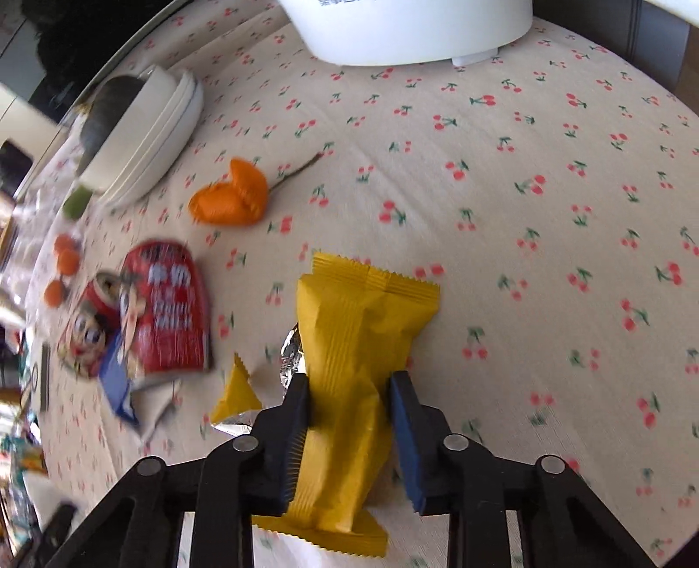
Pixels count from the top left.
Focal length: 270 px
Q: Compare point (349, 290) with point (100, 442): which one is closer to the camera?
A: point (349, 290)
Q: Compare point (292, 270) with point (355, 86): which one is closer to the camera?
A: point (292, 270)
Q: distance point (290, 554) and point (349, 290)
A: 11.9 cm
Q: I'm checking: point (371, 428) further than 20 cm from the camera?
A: no
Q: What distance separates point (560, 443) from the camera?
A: 8.2 cm
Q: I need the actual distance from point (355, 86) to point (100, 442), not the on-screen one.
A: 33.0 cm
